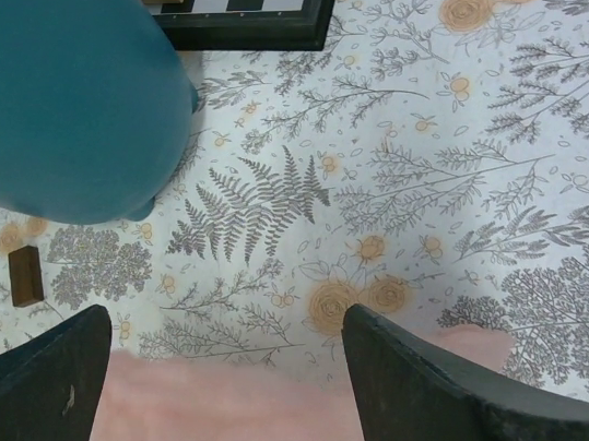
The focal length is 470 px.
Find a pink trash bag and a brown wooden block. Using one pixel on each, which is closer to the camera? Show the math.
Pink trash bag: at (222, 440), depth ~ 36.7 cm
Brown wooden block: at (22, 258), depth ~ 49.6 cm
Compare the depths: 36.7 < 49.6
Closer: pink trash bag
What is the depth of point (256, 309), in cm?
40.2
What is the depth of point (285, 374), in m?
0.383
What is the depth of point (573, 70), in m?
0.343
